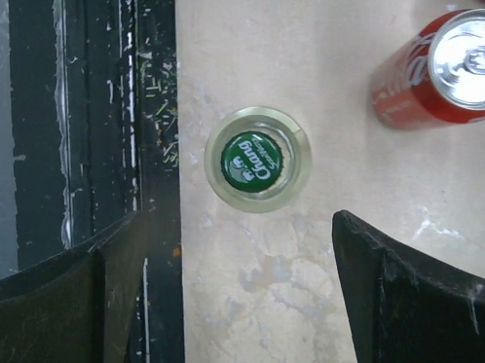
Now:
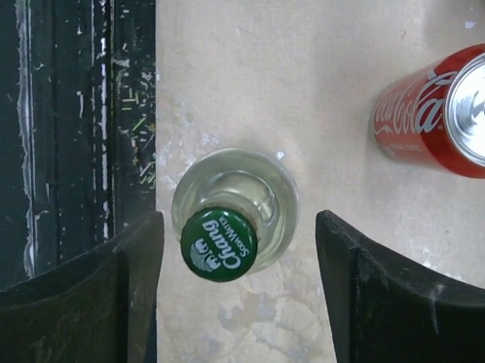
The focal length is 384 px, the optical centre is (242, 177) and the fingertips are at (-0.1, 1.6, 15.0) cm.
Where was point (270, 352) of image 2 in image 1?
[288, 311]
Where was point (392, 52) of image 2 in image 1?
[385, 33]
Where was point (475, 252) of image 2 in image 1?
[469, 209]
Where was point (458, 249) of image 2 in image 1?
[453, 207]
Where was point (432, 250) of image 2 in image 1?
[431, 209]
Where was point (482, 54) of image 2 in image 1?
[455, 16]
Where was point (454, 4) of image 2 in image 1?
out of view
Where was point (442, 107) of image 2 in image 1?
[427, 62]
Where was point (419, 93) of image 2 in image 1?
[407, 55]
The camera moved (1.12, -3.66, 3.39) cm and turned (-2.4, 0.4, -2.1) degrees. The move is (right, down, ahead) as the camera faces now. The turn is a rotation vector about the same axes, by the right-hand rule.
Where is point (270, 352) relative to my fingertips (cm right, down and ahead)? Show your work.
In image 1: (288, 311)
Lens distortion: small
Corrected for the turn = (288, 311) rotated by (2.4, -0.4, 2.1) degrees = (280, 295)
Parallax in y = 295 - 352 = -57 px
Pixels from centre = 295 - 177 = 118 px
Depth = (focal length × move down - pixels from centre × move ahead) / parallax = (384 × (-3.66) - 118 × 3.39) / (-57) = (-1405.44 - 400.02) / (-57) = -1805.46 / (-57) = 31.7 cm
Right of the camera ≈ 2.3 cm
Down from the camera ≈ 14.7 cm
Offset = (right, down, depth) - fingertips = (2.3, 14.7, 31.7) - (-0.1, 1.6, 15.0) = (2.4, 13.1, 16.7) cm
Between the fingers? no
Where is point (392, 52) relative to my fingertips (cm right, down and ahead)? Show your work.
In image 1: (385, 33)
Lens distortion: small
Corrected for the turn = (385, 33) rotated by (2.4, -0.4, 2.1) degrees = (390, 20)
Parallax in y = 20 - 52 = -32 px
Pixels from centre = 20 - 177 = -157 px
Depth = (focal length × move down - pixels from centre × move ahead) / parallax = (384 × (-3.66) - (-157) × 3.39) / (-32) = (-1405.44 - (-532.23)) / (-32) = -873.21 / (-32) = 27.3 cm
Right of the camera ≈ 10.9 cm
Down from the camera ≈ -9.0 cm
Offset = (right, down, depth) - fingertips = (10.9, -9.0, 27.3) - (-0.1, 1.6, 15.0) = (11.0, -10.6, 12.3) cm
Between the fingers? no
